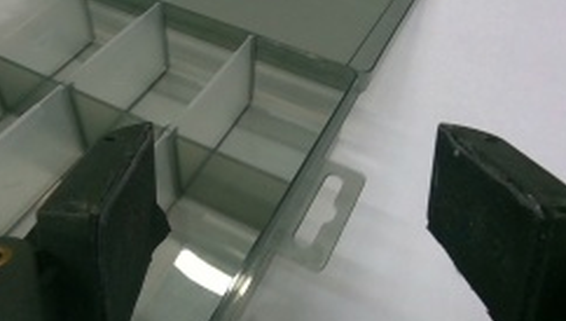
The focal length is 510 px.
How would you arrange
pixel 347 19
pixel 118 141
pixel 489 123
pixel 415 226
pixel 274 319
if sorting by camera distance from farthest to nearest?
1. pixel 347 19
2. pixel 489 123
3. pixel 415 226
4. pixel 274 319
5. pixel 118 141

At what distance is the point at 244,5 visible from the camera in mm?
293

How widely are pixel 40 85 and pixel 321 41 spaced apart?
0.146m

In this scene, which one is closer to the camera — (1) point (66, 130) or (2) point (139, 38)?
(1) point (66, 130)

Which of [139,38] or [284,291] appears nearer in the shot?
[284,291]

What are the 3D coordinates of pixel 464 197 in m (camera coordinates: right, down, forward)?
(0.031, 0.006, 0.091)

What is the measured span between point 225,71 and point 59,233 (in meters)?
0.142

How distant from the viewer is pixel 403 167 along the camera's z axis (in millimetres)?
230

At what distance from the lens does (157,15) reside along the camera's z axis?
0.226 metres

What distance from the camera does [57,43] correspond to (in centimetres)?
24.0

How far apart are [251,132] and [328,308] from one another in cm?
8.7

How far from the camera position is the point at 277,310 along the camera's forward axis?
0.604ft

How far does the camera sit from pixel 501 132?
0.248m

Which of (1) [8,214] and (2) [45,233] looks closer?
(2) [45,233]

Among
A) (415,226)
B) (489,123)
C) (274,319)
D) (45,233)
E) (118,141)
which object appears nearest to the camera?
(45,233)

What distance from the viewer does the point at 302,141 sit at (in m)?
0.234

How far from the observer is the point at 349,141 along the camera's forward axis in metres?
0.237

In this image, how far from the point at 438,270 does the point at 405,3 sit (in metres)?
0.170

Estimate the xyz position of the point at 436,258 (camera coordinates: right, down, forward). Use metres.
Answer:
(0.059, 0.038, 0.203)

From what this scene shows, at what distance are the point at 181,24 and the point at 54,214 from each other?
7.00 inches

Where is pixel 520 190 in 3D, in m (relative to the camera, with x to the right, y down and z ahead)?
(0.035, 0.004, 0.077)

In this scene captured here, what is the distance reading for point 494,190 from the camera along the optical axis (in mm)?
82

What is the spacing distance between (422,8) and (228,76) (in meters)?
0.159
